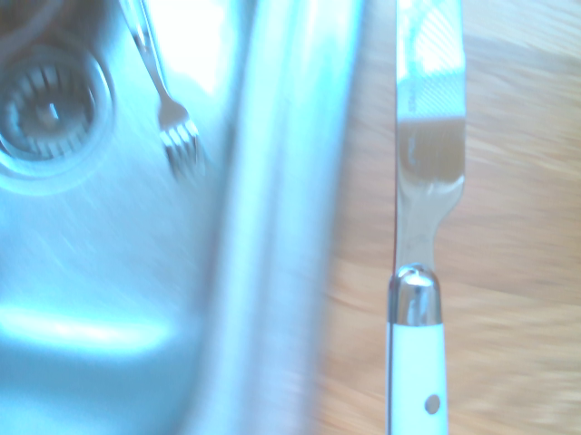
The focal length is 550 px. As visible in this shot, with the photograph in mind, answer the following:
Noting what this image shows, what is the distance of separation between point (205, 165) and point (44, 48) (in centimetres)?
15.0

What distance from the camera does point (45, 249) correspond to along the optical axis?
1.360ft

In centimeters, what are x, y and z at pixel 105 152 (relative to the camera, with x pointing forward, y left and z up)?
(41.9, 14.0, 4.5)

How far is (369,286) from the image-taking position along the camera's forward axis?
0.763ft

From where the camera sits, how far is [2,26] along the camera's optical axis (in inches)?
16.01

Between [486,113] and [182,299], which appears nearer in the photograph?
[486,113]

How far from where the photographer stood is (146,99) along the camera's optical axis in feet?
1.37

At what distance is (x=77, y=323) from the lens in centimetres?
41.2

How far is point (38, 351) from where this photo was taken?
0.41 metres

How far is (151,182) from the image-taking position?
1.365 ft

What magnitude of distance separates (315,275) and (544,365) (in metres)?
0.10

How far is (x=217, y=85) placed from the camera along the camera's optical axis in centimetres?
41.5

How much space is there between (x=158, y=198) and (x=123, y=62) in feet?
0.35

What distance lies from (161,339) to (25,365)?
9.9 cm

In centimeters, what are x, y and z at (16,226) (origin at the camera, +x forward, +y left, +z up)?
(41.5, 20.5, -1.0)

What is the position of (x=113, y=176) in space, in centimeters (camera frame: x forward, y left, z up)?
(41.7, 13.4, 2.7)

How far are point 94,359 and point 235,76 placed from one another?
0.23 meters

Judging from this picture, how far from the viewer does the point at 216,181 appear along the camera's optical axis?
0.41 m

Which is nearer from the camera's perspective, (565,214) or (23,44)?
(565,214)

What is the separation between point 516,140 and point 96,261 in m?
0.31

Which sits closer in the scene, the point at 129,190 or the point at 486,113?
the point at 486,113
